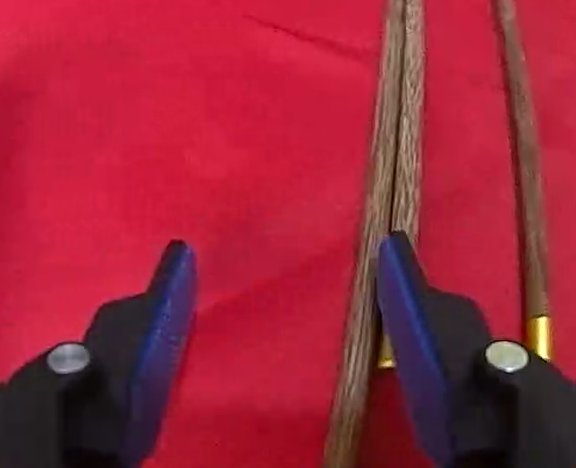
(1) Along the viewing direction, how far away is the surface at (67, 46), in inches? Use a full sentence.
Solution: The scene depth at the surface at (67, 46) is 6.9 inches.
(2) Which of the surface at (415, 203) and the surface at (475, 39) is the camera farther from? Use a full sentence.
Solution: Of the pair the surface at (415, 203) and the surface at (475, 39), the one farther out is the surface at (475, 39).
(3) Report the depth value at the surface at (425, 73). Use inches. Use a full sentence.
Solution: The camera sees the surface at (425, 73) at a depth of 6.7 inches.
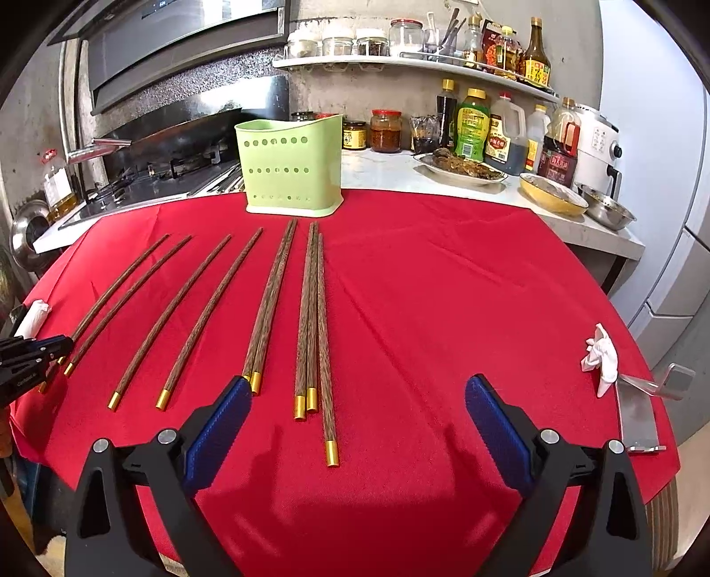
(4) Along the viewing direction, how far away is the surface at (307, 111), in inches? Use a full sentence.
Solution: The scene depth at the surface at (307, 111) is 26.9 inches.
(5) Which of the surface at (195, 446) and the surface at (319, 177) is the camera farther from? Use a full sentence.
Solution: Of the pair the surface at (195, 446) and the surface at (319, 177), the one farther out is the surface at (319, 177).
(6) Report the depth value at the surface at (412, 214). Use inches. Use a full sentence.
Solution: The camera sees the surface at (412, 214) at a depth of 14.5 inches.
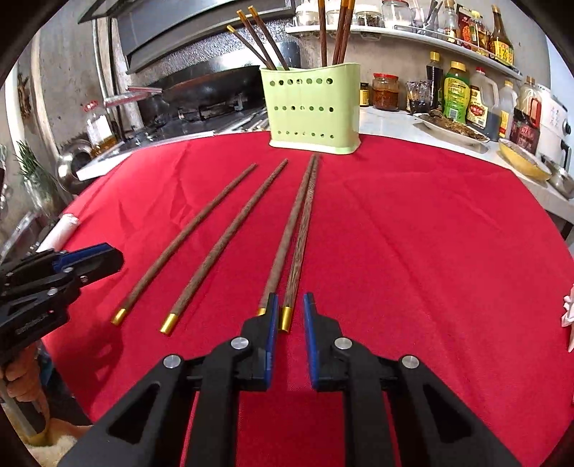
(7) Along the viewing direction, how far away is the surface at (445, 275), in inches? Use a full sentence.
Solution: The scene depth at the surface at (445, 275) is 5.3 inches.
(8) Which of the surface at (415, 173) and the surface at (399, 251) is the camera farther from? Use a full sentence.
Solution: Of the pair the surface at (415, 173) and the surface at (399, 251), the one farther out is the surface at (415, 173).
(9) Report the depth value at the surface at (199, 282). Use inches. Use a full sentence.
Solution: The camera sees the surface at (199, 282) at a depth of 6.0 inches.
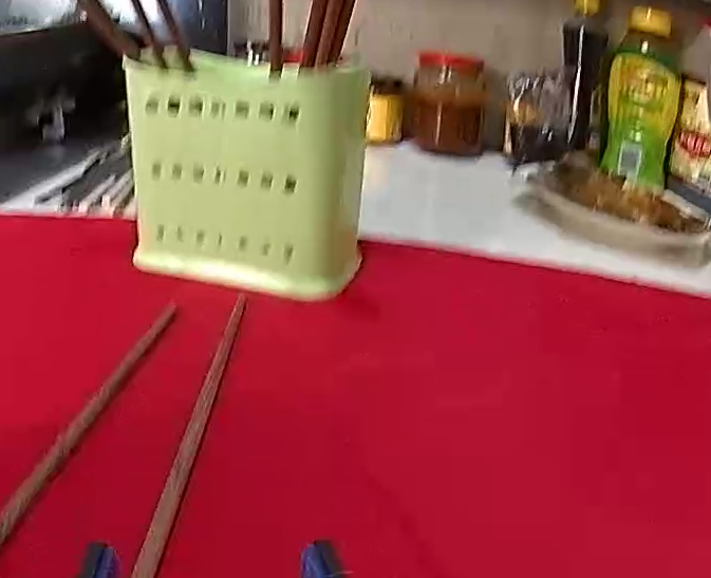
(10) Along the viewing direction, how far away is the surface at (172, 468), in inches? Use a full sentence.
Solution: The scene depth at the surface at (172, 468) is 9.2 inches.
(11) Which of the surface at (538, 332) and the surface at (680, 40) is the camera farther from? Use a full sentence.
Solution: Of the pair the surface at (538, 332) and the surface at (680, 40), the one farther out is the surface at (680, 40).
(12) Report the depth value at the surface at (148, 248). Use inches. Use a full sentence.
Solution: The camera sees the surface at (148, 248) at a depth of 16.2 inches.
